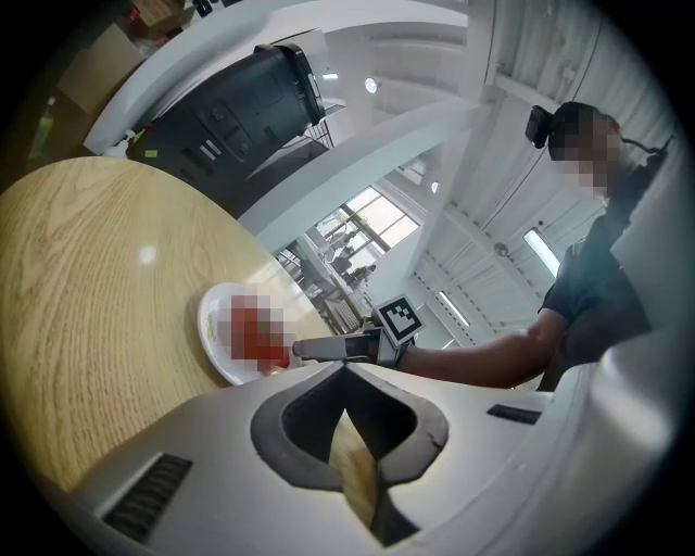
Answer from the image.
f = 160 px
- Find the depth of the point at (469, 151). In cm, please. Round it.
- 124 centimeters or so.
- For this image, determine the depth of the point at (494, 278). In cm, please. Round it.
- That's 228 centimeters.
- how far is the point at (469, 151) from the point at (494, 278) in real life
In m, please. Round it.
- roughly 2.11 meters
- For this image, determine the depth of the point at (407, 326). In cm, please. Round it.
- 22 centimeters from the camera.
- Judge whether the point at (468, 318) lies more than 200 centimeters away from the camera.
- Yes
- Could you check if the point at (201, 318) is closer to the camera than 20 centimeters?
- Yes
